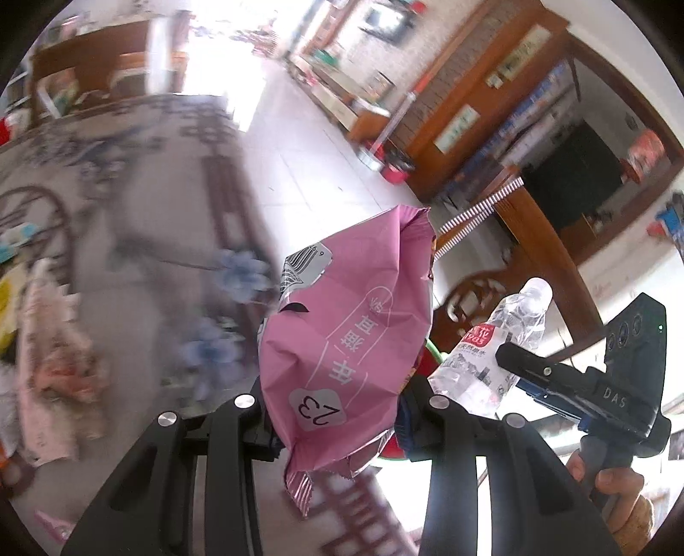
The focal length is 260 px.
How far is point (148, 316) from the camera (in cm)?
19.5
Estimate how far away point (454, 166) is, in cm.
188.4
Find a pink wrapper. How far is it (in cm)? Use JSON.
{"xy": [343, 340], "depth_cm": 8.3}
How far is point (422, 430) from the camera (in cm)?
7.3
